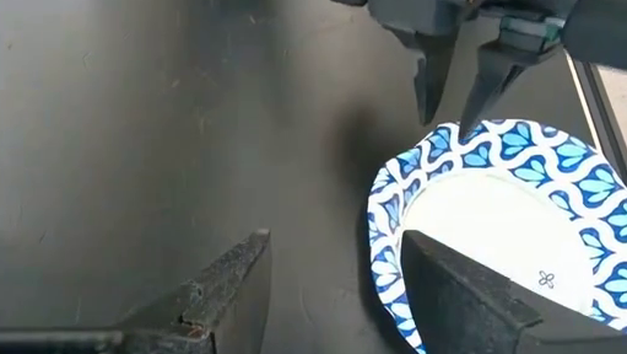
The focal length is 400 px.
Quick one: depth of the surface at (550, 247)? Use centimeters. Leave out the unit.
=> 29.3
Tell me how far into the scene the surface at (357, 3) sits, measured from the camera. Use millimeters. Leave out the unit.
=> 260
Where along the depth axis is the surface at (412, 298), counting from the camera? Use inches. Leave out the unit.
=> 3.8
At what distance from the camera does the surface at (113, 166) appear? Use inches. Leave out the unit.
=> 12.6
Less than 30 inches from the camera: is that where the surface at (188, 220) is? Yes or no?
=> yes
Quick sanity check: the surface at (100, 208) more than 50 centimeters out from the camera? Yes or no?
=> no
